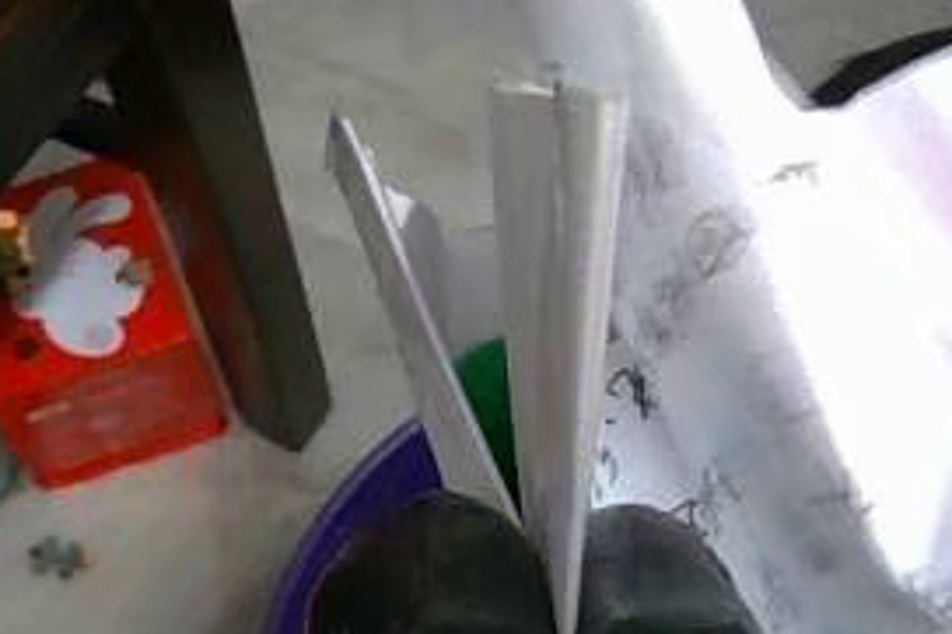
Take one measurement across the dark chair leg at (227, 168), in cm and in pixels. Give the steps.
Physical size ≈ 4.7 cm
Endpoints: (159, 186), (268, 158)
Size in pixels = √((268 − 159)² + (186 − 158)²) = 113 px
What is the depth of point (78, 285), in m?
0.726
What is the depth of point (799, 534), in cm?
11.7
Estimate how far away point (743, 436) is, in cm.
11.5
